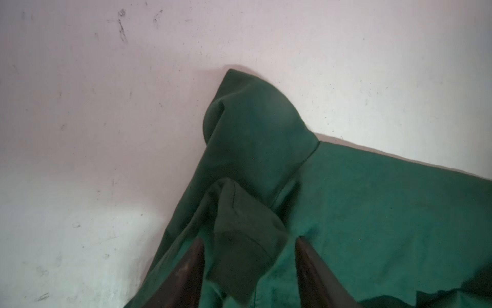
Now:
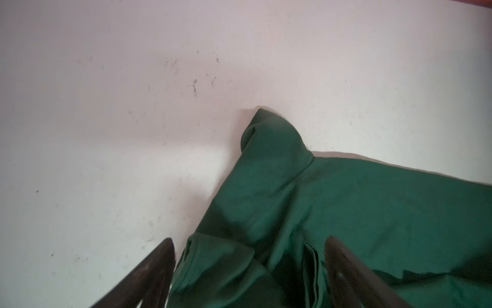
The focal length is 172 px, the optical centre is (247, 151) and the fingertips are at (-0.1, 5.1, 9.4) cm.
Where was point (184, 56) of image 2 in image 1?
out of view
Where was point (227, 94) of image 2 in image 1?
[183, 42]
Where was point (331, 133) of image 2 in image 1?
[341, 115]
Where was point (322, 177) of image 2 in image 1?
[331, 174]
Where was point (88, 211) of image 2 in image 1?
out of view
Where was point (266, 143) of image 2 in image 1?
[244, 127]
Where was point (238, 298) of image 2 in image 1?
out of view
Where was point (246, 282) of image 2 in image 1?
out of view
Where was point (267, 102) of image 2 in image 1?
[251, 61]
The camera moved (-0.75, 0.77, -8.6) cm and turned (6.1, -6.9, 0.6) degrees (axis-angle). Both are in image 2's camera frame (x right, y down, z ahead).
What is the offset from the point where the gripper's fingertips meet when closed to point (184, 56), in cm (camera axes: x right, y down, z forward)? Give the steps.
In image 1: out of view, so can't triangulate
Depth ≈ 23.9 cm
Right of the camera ≈ -8.7 cm
Down from the camera ≈ -12.3 cm
From the fingertips = (right, down, depth) − fingertips = (-8.7, -12.3, 23.9) − (-0.1, 5.1, 9.4) = (-8.6, -17.4, 14.5) cm
If I closed now, would that point be between the fingertips? no
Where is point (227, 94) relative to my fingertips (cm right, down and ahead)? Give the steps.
In image 1: (183, 42)
Lens distortion: small
Corrected for the turn = (183, 42) rotated by (-6.1, 6.9, -0.6) degrees = (208, 70)
Parallax in y = 70 − 94 = -24 px
Pixels from centre = 70 − 151 = -81 px
Depth = (focal length × move down − pixels from centre × move ahead) / parallax = (172 × 0.77 − (-81) × (-8.6)) / (-24) = (132.44 − 696.6) / (-24) = -564.16 / (-24) = 23.5 cm
Right of the camera ≈ -2.7 cm
Down from the camera ≈ -7.3 cm
From the fingertips = (right, down, depth) − fingertips = (-2.7, -7.3, 23.5) − (-0.1, 5.1, 9.4) = (-2.6, -12.4, 14.1) cm
If I closed now, would that point be between the fingertips? no
